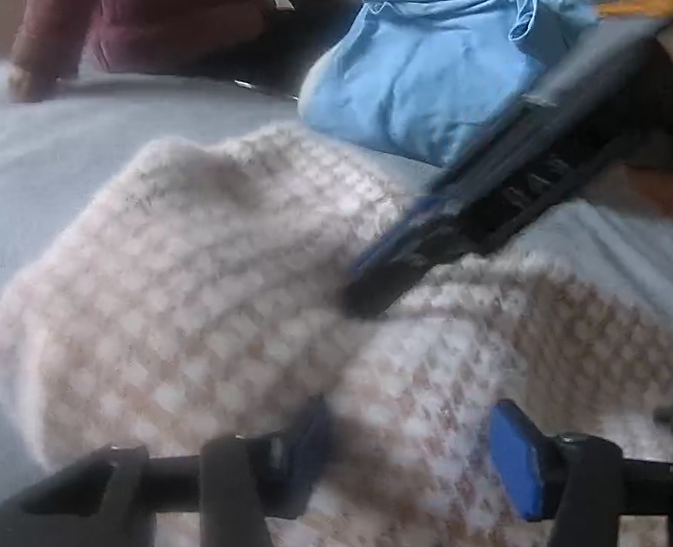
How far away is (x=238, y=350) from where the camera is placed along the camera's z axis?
0.182m

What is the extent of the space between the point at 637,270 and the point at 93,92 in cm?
69.9

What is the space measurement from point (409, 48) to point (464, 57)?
0.241 feet

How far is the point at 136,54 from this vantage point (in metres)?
0.863

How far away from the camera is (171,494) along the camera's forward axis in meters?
0.091

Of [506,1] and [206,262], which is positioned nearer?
[206,262]

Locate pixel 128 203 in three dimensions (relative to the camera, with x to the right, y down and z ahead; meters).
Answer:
(-0.084, -0.028, 0.218)

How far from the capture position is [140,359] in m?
0.176

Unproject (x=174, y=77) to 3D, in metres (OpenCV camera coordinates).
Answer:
(-0.262, -0.307, 0.847)

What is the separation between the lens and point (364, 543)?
0.139 meters

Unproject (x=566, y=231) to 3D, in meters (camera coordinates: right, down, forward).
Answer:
(0.219, -0.041, 0.516)

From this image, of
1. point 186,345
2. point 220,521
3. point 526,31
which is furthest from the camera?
point 526,31

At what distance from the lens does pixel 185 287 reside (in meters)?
0.194

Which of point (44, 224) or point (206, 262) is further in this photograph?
point (44, 224)

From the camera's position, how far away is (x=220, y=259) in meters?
0.207

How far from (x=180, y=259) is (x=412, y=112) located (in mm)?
498

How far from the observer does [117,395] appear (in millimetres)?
173

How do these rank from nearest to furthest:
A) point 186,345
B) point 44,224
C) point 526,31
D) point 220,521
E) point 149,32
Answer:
1. point 220,521
2. point 186,345
3. point 44,224
4. point 526,31
5. point 149,32

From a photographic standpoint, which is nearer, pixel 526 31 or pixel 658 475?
pixel 658 475

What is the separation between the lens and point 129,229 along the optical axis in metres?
0.210

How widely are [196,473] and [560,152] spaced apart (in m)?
0.128

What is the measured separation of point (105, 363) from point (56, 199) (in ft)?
0.906

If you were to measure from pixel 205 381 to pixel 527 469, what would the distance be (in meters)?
0.107
